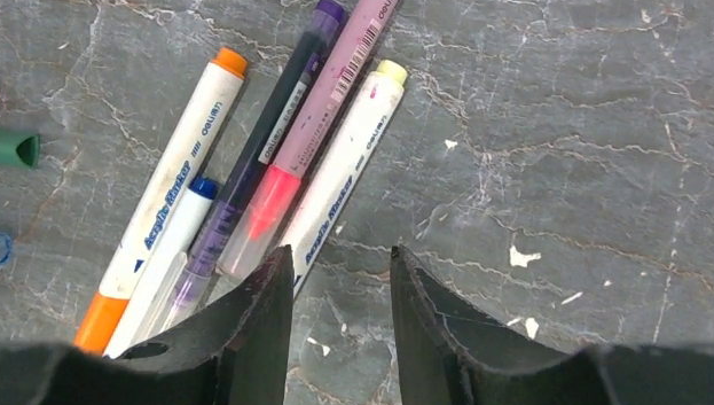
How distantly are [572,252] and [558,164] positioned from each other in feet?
0.10

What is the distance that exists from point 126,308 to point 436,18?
0.15 m

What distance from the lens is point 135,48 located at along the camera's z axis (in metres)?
0.17

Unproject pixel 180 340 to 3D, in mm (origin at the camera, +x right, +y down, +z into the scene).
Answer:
(-28, 22, 78)

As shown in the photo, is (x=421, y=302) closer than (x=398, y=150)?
Yes

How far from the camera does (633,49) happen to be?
6.67 inches

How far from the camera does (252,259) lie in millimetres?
170

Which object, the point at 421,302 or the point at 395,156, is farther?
the point at 395,156

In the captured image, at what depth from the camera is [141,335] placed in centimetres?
16.9

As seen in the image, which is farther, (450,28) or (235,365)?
(450,28)

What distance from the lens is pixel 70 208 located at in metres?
0.17

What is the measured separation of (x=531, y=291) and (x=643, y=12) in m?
0.10

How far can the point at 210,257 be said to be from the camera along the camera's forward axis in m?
0.17

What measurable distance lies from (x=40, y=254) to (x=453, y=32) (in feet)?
0.55

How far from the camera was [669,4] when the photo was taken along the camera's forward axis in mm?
169

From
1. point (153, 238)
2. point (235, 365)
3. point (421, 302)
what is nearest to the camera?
point (235, 365)

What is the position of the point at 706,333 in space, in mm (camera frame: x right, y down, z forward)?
(121, 45, 173)

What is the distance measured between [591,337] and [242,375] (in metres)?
0.14

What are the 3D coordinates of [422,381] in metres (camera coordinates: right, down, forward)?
(0.011, 0.030, 0.084)

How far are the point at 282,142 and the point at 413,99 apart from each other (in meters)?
0.05

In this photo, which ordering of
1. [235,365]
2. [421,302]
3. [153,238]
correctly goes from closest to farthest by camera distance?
[235,365], [421,302], [153,238]

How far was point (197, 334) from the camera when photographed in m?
0.08

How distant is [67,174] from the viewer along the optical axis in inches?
6.87
